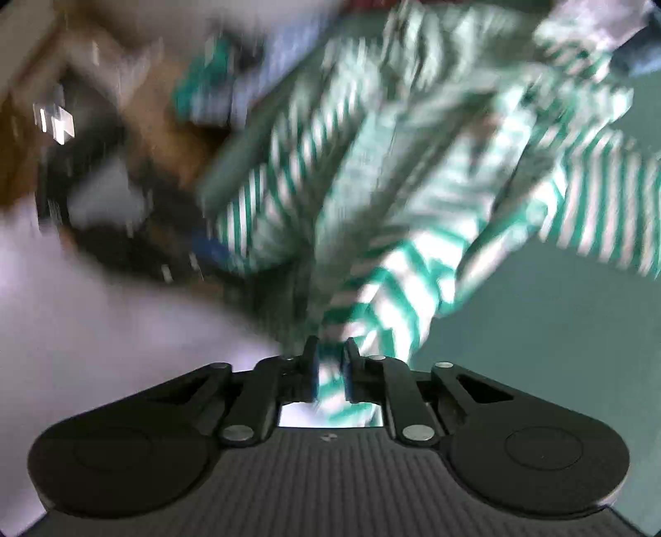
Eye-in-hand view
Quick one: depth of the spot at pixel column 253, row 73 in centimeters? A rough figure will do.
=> 65 cm
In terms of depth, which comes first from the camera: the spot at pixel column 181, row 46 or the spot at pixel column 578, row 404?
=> the spot at pixel column 578, row 404
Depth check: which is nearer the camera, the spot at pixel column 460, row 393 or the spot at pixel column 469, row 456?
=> the spot at pixel column 469, row 456
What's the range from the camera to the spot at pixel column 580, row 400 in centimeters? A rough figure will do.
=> 15 cm
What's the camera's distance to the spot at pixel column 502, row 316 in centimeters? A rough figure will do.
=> 21 cm
